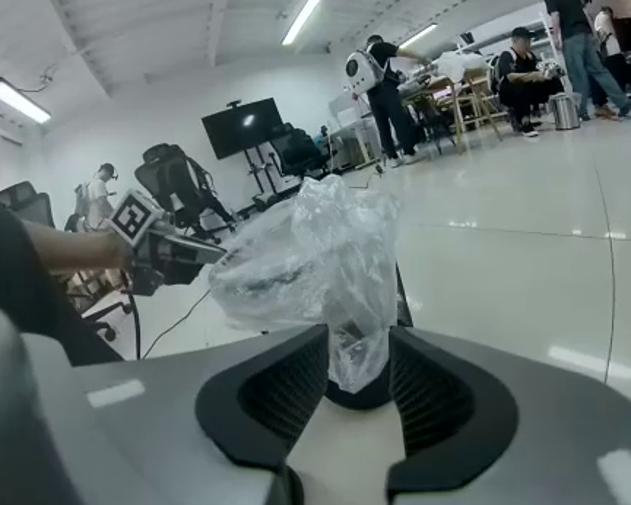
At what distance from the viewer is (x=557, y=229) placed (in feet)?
1.140

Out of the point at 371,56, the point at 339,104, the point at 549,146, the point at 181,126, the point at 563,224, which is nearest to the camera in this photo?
the point at 563,224

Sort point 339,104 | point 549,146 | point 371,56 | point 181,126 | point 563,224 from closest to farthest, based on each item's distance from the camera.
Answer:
1. point 563,224
2. point 549,146
3. point 371,56
4. point 181,126
5. point 339,104

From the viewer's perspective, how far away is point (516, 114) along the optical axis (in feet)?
4.458

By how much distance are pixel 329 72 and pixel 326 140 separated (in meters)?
1.809

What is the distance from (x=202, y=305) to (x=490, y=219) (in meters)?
1.158

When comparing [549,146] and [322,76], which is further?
[322,76]

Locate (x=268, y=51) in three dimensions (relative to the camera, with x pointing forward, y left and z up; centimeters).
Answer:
(330.6, 112.0, 381.3)

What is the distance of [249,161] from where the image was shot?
3527 mm

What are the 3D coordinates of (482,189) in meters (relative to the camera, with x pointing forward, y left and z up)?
(0.758, -0.724, 0.268)

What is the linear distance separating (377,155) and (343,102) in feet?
4.246

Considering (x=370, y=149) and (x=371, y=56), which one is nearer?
(x=371, y=56)

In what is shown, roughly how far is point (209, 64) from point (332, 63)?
2596 mm

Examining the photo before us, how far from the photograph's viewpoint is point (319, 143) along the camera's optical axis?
3964 mm

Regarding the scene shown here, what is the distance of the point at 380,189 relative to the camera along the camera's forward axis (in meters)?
1.558

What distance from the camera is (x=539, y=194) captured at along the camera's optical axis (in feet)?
1.649

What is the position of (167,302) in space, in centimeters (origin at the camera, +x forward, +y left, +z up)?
(119.1, 84.9, -29.8)

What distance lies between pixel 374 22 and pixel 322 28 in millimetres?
1196

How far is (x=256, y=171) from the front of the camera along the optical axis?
11.390 ft

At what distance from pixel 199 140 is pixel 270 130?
1.224 m

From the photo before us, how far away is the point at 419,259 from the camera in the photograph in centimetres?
55.9

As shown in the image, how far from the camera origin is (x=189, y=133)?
10.435 feet
